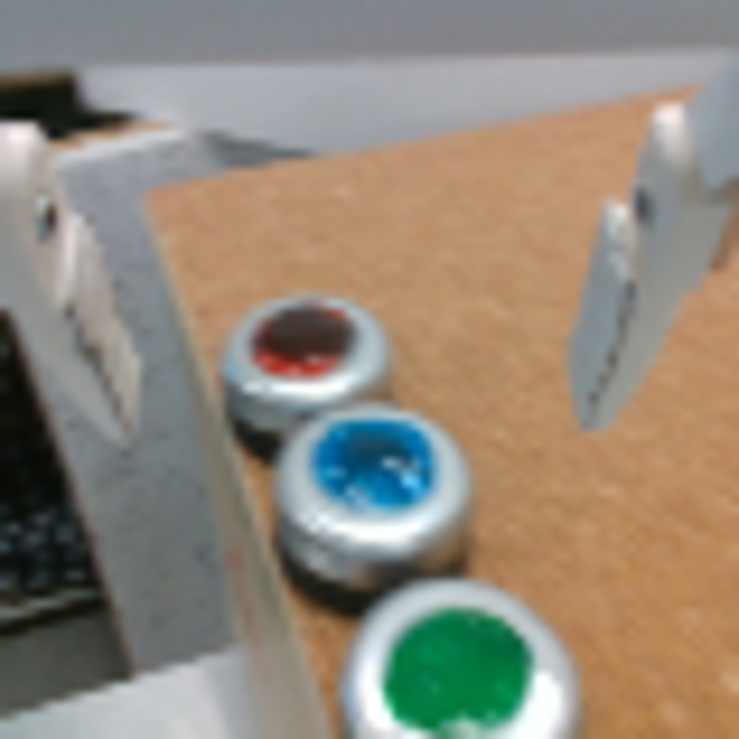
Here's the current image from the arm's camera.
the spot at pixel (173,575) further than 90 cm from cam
yep
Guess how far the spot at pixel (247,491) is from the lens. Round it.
~38 cm
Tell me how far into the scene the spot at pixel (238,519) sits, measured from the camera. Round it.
~45 cm
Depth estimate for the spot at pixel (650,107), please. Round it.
~62 cm
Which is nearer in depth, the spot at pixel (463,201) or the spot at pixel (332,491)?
the spot at pixel (332,491)
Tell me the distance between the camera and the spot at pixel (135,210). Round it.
~120 cm
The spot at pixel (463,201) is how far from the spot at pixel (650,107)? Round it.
~16 cm
